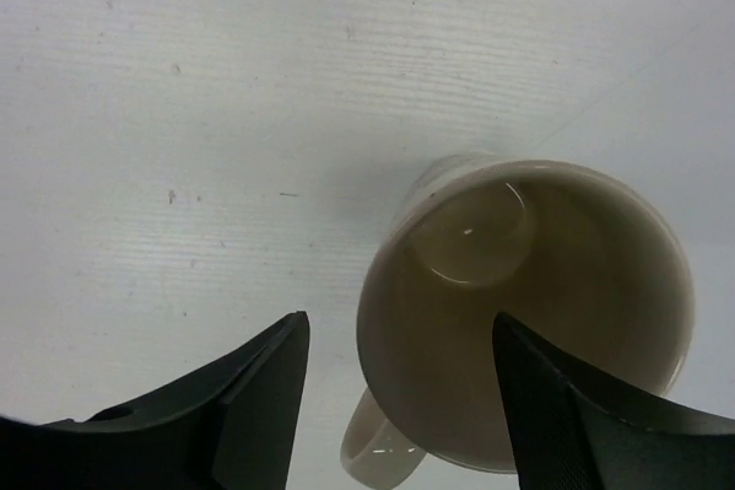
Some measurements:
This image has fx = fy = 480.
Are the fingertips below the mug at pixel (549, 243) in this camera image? Yes.
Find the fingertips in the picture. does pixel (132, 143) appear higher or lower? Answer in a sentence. In the picture, pixel (132, 143) appears higher than the fingertips.
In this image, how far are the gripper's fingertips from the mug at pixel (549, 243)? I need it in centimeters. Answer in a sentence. The distance from the fingertips to the mug is 11.1 centimetres.
